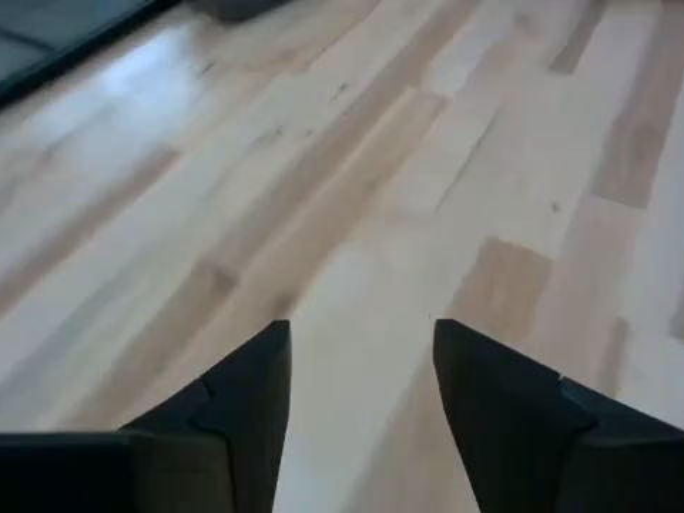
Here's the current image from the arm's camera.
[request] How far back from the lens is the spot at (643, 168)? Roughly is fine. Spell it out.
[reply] three hundred seventy-four millimetres
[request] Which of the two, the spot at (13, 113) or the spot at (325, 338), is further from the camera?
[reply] the spot at (13, 113)
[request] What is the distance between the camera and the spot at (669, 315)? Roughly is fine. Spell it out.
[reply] two hundred ninety-one millimetres
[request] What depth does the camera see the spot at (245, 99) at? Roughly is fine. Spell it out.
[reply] four hundred fifty-nine millimetres
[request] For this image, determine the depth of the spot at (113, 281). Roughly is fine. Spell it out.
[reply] three hundred twenty-three millimetres
